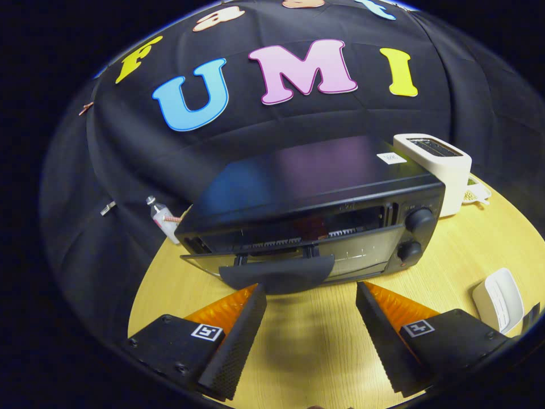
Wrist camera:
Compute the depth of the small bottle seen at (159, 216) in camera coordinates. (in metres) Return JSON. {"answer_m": 0.479}
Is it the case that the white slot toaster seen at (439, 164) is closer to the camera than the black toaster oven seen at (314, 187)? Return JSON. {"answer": false}
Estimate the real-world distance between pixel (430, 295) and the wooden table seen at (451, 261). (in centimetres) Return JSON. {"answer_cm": 8.7}
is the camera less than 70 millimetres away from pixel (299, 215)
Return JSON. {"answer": false}
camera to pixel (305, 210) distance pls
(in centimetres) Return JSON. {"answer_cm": 16.5}
